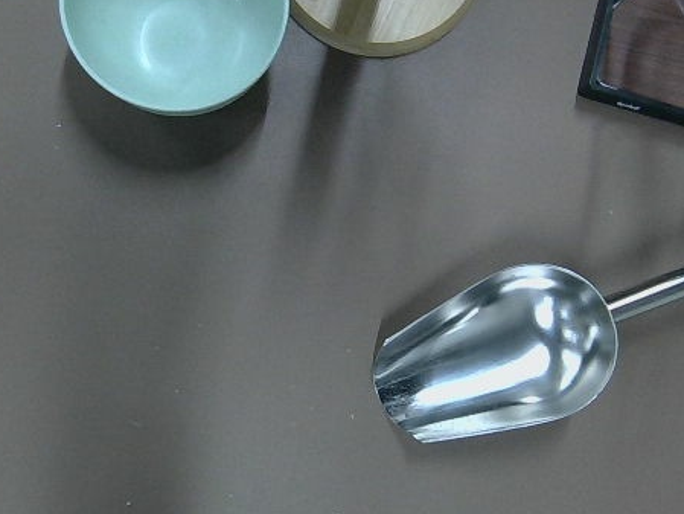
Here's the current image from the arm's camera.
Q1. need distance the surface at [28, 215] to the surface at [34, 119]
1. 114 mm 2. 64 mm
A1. 2.

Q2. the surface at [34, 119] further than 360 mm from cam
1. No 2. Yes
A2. 2.

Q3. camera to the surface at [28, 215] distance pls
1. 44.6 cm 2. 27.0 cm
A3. 1.

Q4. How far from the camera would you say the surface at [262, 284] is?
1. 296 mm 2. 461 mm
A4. 2.

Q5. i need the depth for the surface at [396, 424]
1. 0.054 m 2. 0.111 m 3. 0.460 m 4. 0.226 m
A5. 3.

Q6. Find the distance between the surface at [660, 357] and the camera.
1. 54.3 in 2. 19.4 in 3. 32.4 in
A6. 2.

